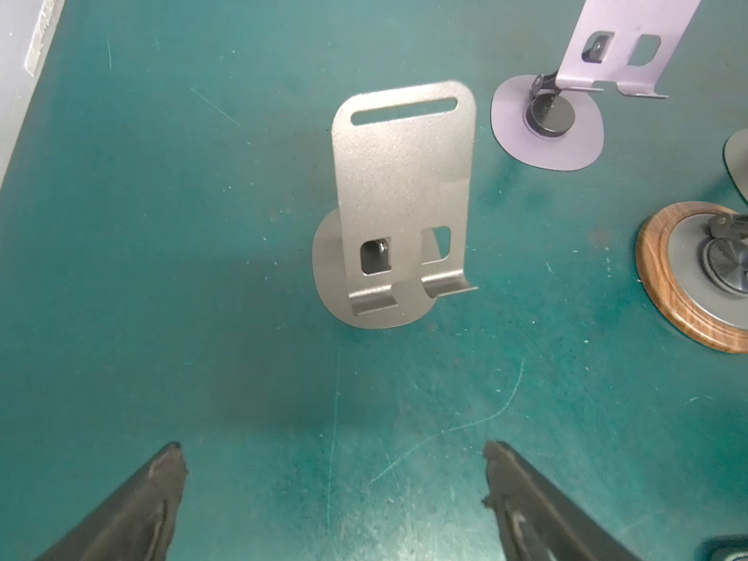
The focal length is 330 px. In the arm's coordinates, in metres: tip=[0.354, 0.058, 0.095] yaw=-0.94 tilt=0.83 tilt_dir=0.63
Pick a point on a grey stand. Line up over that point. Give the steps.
Grey stand: pixel (382, 274)
Where the gripper would land: (331, 443)
Offset right in the picture ≈ 0.024 m
Offset up in the picture ≈ 0.070 m
Picture right, in the arm's axes = (cos(yaw), sin(yaw)) = (cos(-0.94), sin(-0.94)) = (0.590, -0.808)
Picture up, in the arm's axes = (-sin(yaw), cos(yaw)) = (0.808, 0.590)
Move = offset right × picture right + offset up × picture up = 0.024 × (0.590, -0.808) + 0.070 × (0.808, 0.590) = (0.071, 0.022) m
Goal = tip + move = (0.354, 0.058) + (0.071, 0.022) = (0.425, 0.080) m
Length of the move = √(0.071² + 0.022²) = 0.074 m
Lined up to begin with (within 0.02 m)? 0.074 ≥ 0.02, so no
